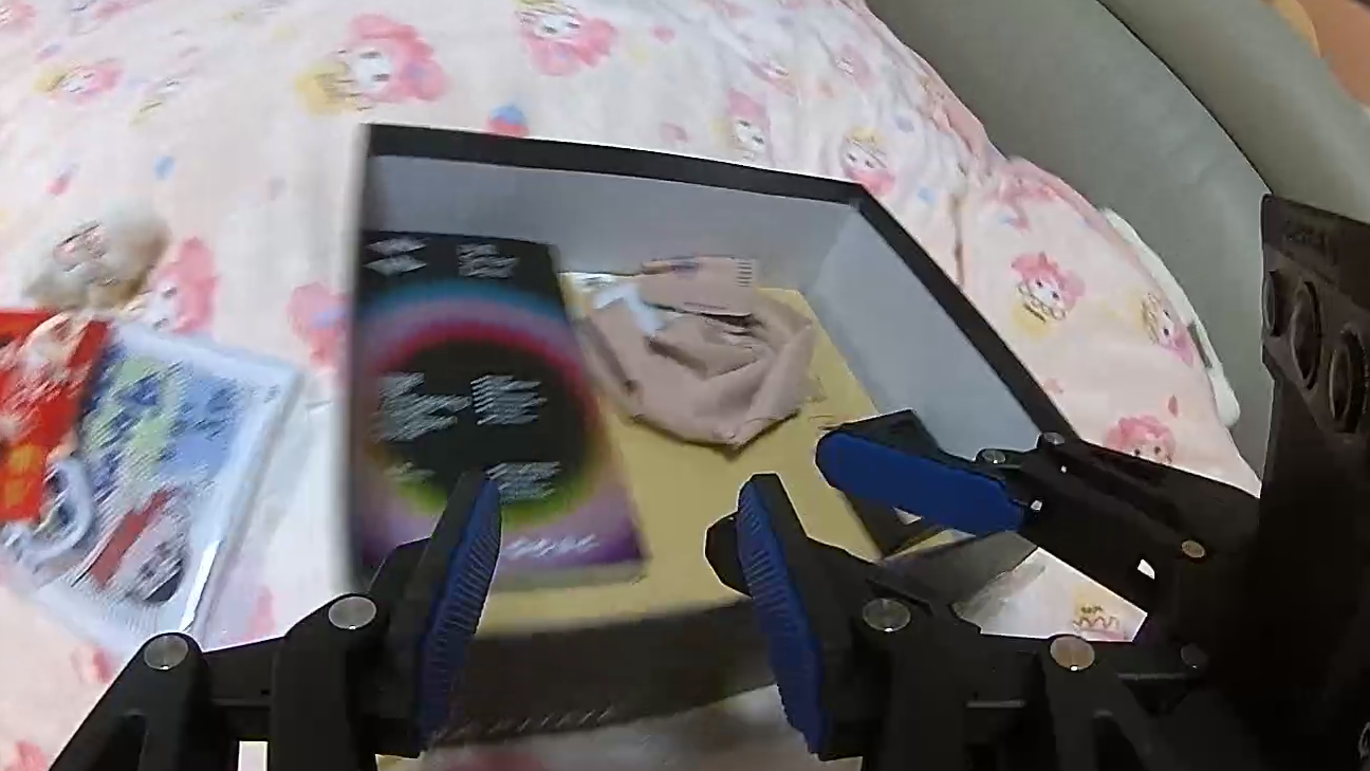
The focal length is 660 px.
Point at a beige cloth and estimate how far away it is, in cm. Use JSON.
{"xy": [702, 366], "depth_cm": 34.1}
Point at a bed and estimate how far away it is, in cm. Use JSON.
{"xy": [195, 59], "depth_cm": 47.3}
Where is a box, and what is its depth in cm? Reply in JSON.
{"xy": [617, 165], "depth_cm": 32.8}
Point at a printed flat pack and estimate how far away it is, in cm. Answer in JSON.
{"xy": [195, 440], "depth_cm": 26.8}
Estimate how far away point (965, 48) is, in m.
0.890
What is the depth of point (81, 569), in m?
0.222
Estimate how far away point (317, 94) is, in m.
0.376
